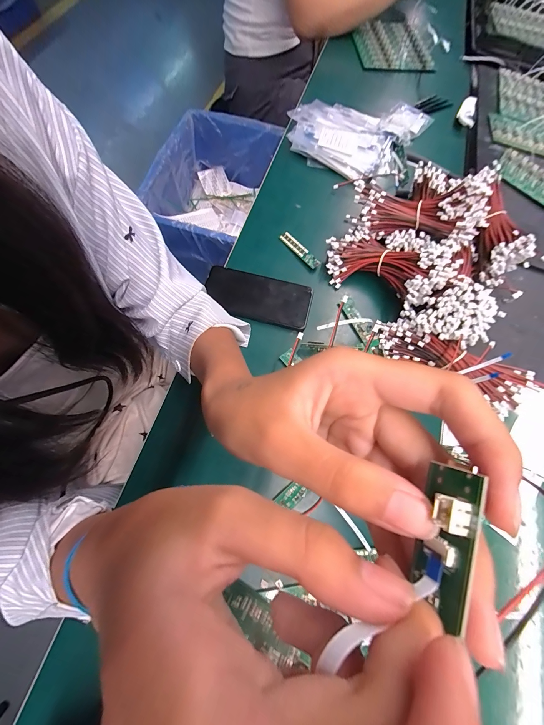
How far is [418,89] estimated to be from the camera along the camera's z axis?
59.9cm

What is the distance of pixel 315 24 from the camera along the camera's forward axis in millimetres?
629

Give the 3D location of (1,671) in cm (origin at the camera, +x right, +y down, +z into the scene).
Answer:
(-78.8, 90.2, 82.7)

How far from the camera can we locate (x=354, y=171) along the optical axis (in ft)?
1.60

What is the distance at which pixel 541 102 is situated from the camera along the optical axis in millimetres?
566

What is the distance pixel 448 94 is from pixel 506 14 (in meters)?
0.35

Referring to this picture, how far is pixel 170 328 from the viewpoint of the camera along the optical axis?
0.29 m

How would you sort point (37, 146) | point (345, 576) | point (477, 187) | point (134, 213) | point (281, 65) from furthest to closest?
point (281, 65) → point (477, 187) → point (134, 213) → point (37, 146) → point (345, 576)

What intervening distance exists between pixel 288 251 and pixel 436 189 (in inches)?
9.12

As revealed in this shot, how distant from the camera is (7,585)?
8.06 inches

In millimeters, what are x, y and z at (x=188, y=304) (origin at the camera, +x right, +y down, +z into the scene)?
(-87, -60, 293)

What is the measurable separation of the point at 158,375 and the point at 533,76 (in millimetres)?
948

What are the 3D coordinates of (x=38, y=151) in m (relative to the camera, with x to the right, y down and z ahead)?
(-0.153, -0.139, 0.187)

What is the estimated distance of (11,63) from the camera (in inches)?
6.57

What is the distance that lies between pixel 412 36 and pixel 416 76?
13.1cm

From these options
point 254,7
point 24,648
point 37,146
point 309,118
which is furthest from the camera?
point 24,648

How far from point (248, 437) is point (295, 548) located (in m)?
0.04

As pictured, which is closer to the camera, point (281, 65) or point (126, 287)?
point (126, 287)

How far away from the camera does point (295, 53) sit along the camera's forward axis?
28.06 inches

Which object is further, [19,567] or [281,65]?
[281,65]

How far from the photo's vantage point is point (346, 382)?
109mm

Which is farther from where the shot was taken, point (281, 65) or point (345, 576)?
point (281, 65)

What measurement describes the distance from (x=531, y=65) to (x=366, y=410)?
952 millimetres
